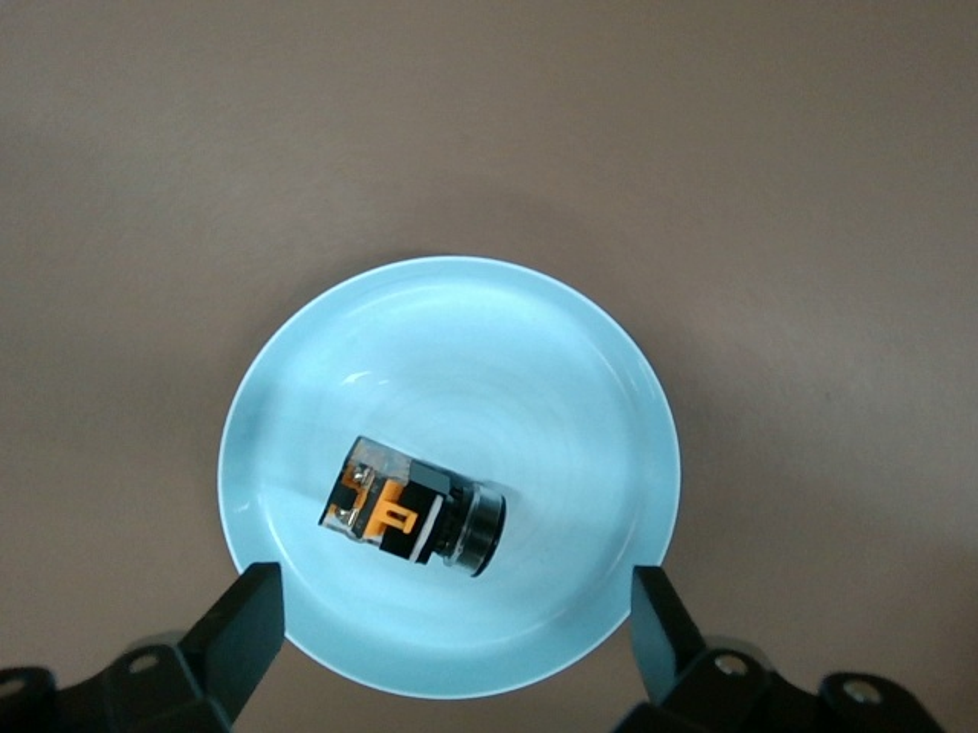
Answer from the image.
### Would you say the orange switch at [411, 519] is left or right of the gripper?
left

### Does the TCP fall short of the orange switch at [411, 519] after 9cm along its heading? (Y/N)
N

